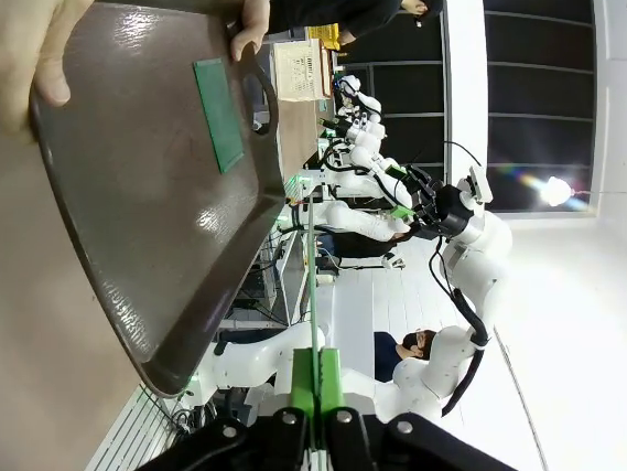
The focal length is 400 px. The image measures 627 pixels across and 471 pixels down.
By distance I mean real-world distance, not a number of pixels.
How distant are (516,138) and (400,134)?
178.7cm

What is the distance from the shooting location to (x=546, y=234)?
525.0cm

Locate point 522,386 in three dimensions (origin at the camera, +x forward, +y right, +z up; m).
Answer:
(3.229, 1.995, -1.427)

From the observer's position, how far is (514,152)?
17.765 feet

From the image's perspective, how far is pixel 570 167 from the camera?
528.5 cm

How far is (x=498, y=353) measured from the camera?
11.958 ft

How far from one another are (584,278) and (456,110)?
2.94 m

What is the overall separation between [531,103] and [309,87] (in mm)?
4879

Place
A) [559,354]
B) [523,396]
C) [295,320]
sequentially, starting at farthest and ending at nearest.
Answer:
[559,354], [523,396], [295,320]

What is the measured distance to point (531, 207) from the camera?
18.640ft

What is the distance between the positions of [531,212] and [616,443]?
410.8cm

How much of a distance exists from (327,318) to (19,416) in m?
2.18

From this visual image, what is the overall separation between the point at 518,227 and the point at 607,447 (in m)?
3.79

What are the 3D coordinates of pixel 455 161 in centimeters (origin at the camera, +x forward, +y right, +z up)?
(545.8, 205.9, 108.2)

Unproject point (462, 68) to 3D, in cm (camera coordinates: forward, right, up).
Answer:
(506.9, 211.2, 239.1)

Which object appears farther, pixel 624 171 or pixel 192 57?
pixel 624 171

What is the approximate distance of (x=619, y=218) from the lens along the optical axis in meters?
4.60

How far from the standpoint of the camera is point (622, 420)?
249.1cm

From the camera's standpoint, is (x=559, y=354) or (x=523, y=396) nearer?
(x=523, y=396)

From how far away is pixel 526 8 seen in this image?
451.3cm

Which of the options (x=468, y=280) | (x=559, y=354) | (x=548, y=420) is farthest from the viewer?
(x=559, y=354)

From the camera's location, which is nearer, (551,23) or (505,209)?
(551,23)

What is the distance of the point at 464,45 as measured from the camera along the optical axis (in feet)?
16.17
